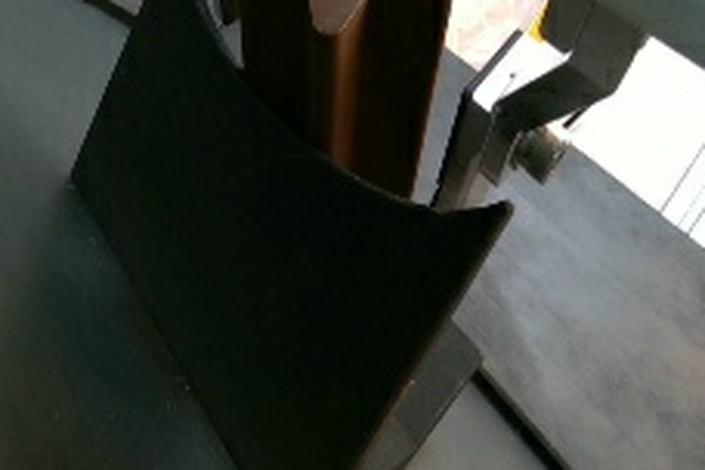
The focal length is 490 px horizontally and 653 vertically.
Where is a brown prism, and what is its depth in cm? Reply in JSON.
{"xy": [344, 23], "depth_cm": 10.1}
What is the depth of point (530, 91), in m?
0.090
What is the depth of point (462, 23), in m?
0.559
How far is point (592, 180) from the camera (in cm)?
38.9
